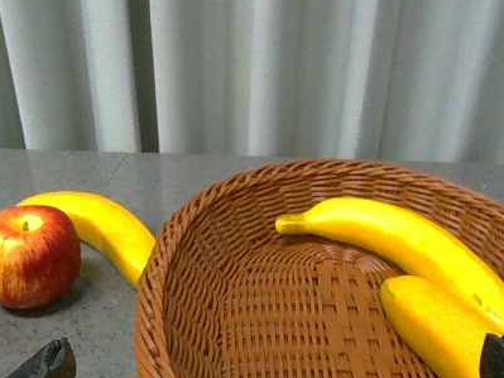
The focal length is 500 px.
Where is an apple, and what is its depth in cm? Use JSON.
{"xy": [28, 243], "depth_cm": 33.5}
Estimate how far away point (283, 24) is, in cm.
57.2
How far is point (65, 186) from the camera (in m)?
0.548
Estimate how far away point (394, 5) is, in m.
0.555
